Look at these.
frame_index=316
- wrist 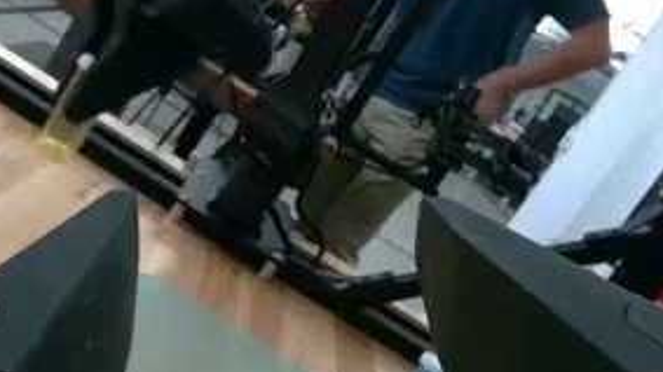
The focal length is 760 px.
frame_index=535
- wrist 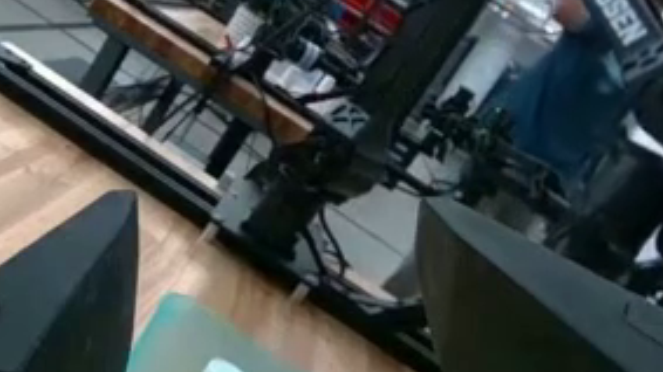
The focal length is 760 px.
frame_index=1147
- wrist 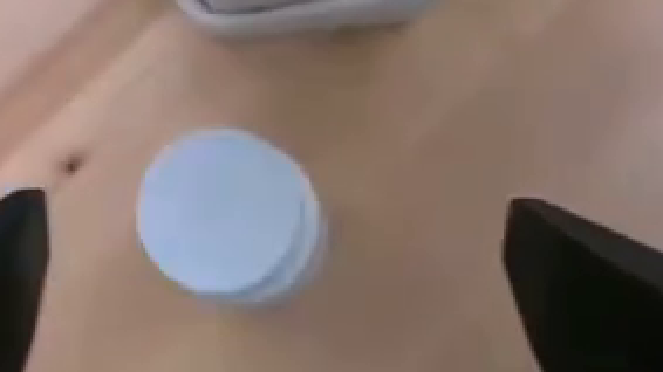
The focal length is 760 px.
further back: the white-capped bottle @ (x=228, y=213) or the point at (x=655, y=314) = white-capped bottle @ (x=228, y=213)
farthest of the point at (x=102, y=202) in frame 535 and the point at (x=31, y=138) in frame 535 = point at (x=31, y=138) in frame 535
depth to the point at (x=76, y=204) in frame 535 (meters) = 0.64
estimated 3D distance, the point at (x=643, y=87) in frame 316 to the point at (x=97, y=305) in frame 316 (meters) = 4.22
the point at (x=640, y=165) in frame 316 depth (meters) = 4.03
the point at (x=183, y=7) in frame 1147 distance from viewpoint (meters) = 0.23
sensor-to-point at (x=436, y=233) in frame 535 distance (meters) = 0.11
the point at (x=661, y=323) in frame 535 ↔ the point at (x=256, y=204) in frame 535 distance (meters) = 0.72
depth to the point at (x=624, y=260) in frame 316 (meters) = 0.79
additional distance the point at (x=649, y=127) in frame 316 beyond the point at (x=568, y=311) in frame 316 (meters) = 3.84
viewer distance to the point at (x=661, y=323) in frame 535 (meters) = 0.08
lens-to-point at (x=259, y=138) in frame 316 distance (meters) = 0.75
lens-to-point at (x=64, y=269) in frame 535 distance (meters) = 0.08
